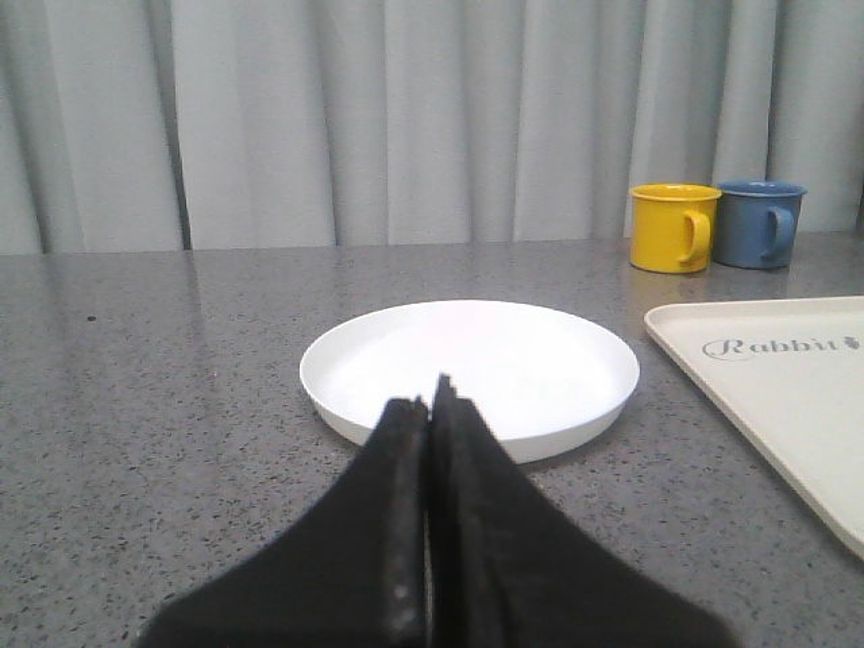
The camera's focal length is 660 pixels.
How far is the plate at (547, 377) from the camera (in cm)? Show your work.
Real size ~ 17.9 cm
Opposite edges: (302, 357), (628, 395)
Size in pixels = sqrt((628 - 302)**2 + (395 - 357)**2) = 328 px
Distance = focal length * real size / size in pixels = 660 * 17.9 / 328 = 36.0 cm
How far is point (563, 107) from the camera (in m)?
0.665
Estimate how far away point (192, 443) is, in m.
0.330
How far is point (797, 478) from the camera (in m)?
0.270
